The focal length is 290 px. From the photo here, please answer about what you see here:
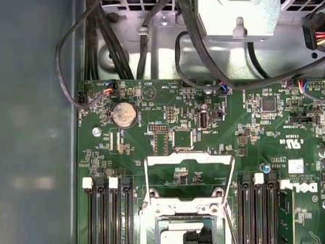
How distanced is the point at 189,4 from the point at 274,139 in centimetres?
13.4

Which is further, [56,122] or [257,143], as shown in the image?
[257,143]

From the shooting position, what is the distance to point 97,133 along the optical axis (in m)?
0.24

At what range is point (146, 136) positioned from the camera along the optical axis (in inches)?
9.48

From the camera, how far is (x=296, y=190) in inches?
9.29

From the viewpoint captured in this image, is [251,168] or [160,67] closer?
[251,168]

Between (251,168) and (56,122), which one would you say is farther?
(251,168)

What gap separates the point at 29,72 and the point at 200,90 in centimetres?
13.2

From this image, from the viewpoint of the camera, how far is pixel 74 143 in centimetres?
23.8

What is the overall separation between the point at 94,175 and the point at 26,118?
9.2cm

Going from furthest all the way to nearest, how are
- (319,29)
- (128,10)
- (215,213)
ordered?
(128,10) → (215,213) → (319,29)

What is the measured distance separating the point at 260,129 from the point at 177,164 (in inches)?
3.01

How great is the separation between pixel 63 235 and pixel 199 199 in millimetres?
108

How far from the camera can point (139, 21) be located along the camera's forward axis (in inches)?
10.38

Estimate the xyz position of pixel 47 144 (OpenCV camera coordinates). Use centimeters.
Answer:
(-7.6, 1.5, 19.1)

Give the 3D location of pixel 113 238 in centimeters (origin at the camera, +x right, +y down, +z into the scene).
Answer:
(-4.1, 9.6, 23.5)

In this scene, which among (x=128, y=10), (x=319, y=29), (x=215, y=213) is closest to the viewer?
(x=319, y=29)

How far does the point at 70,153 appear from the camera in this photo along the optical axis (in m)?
0.23

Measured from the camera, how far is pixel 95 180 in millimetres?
229

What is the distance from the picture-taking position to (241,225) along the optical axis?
23.3cm

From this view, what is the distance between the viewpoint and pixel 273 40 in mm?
256

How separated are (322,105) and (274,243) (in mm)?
123

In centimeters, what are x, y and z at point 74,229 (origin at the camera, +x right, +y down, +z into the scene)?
(-7.2, 8.8, 23.5)
